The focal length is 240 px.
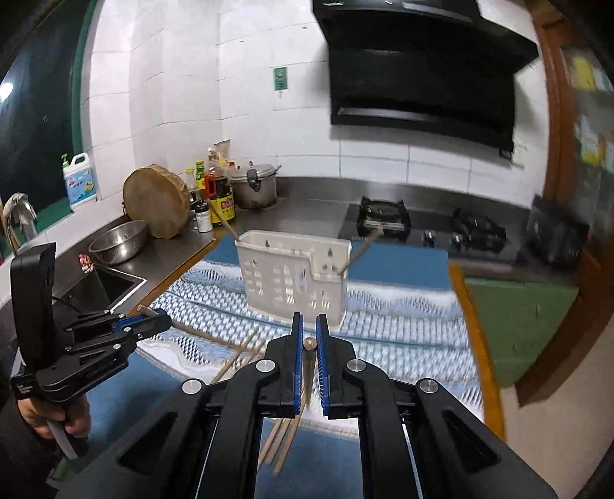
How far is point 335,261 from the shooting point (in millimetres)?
398

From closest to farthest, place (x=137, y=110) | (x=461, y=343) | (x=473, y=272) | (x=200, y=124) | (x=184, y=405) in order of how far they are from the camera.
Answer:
(x=184, y=405) < (x=461, y=343) < (x=473, y=272) < (x=137, y=110) < (x=200, y=124)

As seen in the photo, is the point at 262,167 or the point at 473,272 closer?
the point at 473,272

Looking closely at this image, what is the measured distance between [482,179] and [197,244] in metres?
1.31

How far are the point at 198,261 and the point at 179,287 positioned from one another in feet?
0.52

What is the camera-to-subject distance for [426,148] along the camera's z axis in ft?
2.98

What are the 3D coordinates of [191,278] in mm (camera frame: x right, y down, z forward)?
(-297, 45, 563)

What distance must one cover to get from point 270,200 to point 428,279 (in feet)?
2.66

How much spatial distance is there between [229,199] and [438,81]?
1040 mm

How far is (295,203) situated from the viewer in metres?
1.14

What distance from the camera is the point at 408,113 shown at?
0.82 meters

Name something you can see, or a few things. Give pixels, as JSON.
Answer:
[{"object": "chopstick", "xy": [309, 344]}]

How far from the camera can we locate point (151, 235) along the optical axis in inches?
34.50

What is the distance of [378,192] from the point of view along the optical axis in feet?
3.49

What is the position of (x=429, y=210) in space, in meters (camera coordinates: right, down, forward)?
(0.602, -0.249, 1.024)

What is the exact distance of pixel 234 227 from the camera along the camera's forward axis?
2.978 feet

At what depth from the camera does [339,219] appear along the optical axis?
3.054ft

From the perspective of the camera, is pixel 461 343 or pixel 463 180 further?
pixel 463 180
